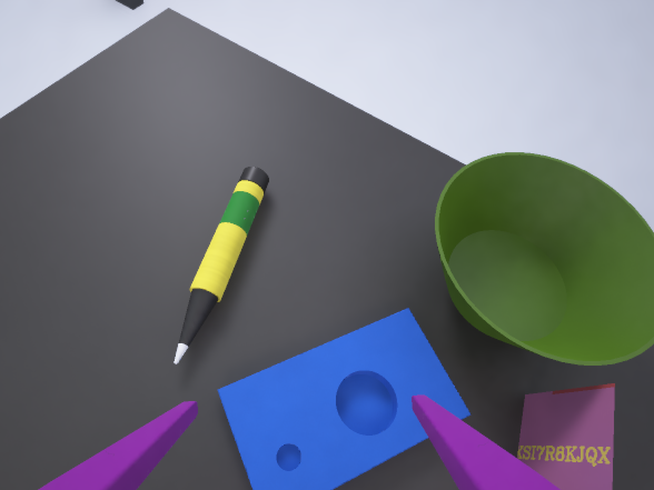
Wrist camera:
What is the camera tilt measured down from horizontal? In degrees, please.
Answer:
59
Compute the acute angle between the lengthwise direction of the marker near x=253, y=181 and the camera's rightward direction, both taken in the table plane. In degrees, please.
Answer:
76
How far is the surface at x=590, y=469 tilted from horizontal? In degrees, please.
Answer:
78
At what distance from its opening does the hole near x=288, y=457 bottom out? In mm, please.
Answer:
4
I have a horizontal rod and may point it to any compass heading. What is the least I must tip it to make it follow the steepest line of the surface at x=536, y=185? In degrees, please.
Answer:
63
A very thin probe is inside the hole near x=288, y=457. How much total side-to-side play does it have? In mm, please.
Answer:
11
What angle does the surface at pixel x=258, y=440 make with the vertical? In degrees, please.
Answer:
90
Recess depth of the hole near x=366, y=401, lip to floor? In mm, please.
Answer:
9
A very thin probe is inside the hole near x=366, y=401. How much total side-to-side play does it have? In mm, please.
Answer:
30
